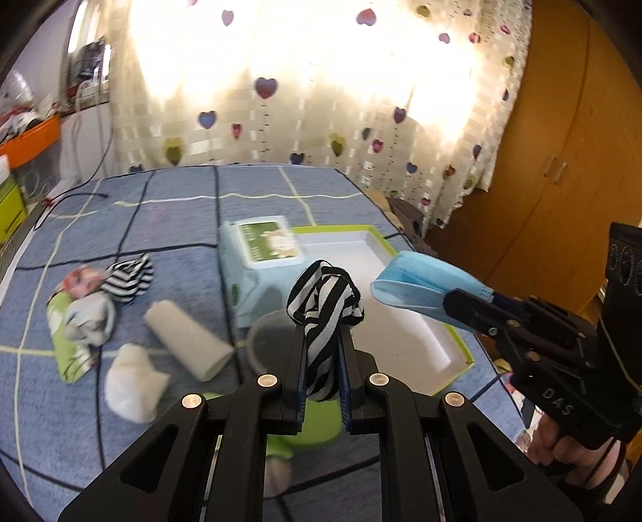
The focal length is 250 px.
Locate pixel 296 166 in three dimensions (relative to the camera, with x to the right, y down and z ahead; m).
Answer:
(-0.059, -0.274, 0.612)

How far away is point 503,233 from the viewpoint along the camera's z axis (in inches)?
31.04

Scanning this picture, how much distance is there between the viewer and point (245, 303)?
0.755 ft

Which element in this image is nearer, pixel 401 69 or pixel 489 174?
pixel 401 69

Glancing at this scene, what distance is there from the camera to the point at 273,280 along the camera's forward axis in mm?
236

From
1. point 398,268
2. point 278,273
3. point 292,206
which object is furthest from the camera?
point 292,206

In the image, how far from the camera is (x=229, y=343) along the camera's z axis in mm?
242

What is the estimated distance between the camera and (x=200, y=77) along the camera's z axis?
1.294 feet

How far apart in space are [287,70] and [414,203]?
2.420 ft

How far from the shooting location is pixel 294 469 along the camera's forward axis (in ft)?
0.543

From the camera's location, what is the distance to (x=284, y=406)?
0.234 ft

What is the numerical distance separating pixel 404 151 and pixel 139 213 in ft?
2.877

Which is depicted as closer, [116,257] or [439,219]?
[116,257]

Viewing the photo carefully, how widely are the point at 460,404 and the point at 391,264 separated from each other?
0.417ft

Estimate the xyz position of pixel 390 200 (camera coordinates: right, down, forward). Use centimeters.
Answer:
(29.1, -28.0, 95.4)

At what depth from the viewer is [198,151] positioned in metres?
0.504

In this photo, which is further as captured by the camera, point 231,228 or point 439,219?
point 439,219

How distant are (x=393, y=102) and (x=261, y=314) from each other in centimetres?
80.3

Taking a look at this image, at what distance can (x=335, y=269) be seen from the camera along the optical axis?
5.28 inches

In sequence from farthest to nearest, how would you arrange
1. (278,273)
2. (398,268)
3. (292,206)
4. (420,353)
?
(292,206)
(420,353)
(278,273)
(398,268)

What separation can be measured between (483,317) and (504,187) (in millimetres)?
974

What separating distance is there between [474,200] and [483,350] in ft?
2.722

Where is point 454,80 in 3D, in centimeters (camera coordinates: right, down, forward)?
(48.1, -67.0, 58.3)
